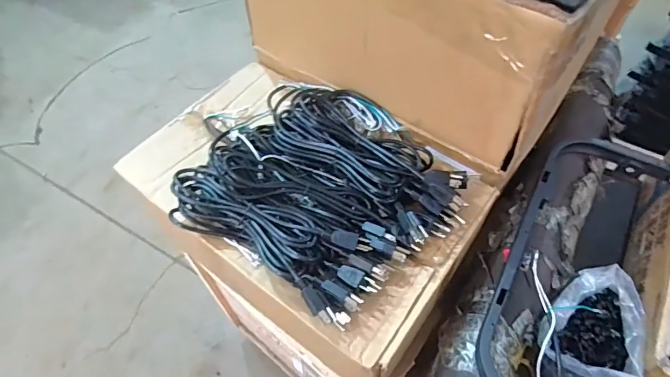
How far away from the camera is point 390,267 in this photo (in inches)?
23.71

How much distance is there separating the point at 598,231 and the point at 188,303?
129.9 centimetres

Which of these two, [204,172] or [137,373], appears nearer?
[204,172]

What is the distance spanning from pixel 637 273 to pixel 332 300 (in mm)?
565

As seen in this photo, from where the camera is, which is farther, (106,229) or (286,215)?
(106,229)

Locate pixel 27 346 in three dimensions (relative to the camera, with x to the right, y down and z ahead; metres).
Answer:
(-1.039, 0.534, 1.435)

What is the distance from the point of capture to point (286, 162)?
675 mm

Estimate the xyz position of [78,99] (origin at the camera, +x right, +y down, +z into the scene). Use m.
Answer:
(-1.308, -0.452, 2.167)

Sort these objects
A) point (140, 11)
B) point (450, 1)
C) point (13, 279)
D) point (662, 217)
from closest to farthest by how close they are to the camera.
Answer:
point (450, 1) < point (662, 217) < point (13, 279) < point (140, 11)

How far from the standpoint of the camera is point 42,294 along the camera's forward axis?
1.538 m

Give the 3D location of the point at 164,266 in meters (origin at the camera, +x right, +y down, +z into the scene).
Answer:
(-0.643, 0.295, 1.599)

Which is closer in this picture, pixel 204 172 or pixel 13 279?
pixel 204 172

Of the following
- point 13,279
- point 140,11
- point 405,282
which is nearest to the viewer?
point 405,282

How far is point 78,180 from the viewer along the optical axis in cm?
179.9

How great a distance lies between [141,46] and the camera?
235.1 centimetres

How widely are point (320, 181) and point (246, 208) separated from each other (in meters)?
0.128

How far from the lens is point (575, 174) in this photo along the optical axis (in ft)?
2.415

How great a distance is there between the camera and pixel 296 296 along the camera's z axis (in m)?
0.582

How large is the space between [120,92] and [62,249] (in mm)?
996

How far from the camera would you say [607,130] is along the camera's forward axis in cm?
80.3

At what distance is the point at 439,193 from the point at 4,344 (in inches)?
63.17

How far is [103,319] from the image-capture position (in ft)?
4.953
